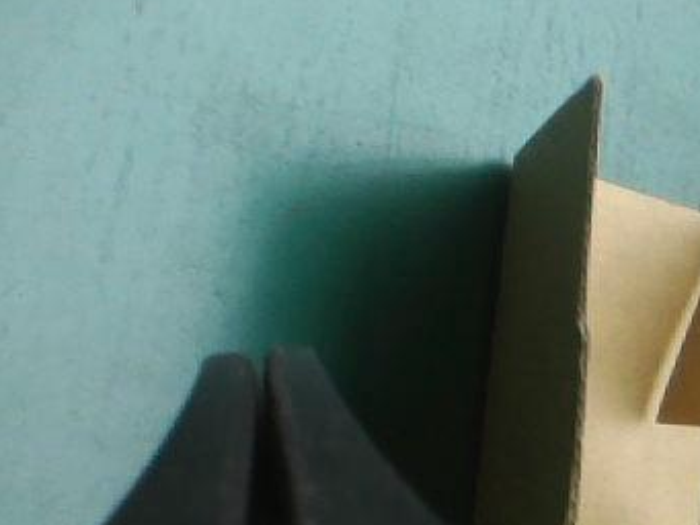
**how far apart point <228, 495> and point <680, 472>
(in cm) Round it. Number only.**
33

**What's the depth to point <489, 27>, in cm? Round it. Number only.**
37

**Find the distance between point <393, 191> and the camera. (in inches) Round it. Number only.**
13

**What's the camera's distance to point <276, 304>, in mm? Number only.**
312

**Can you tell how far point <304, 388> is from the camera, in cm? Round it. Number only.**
11

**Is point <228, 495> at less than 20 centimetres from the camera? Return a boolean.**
True

